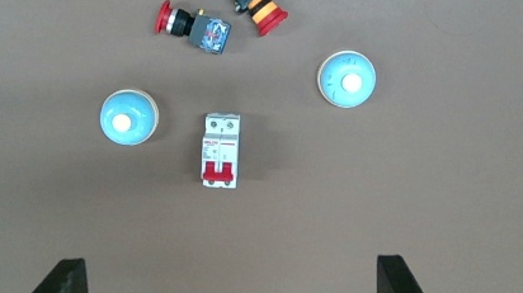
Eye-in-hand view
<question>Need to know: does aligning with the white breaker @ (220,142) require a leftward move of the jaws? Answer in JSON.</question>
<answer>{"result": true}</answer>
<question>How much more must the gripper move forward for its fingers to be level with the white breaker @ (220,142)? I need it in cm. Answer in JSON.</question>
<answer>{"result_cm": 34.0}</answer>
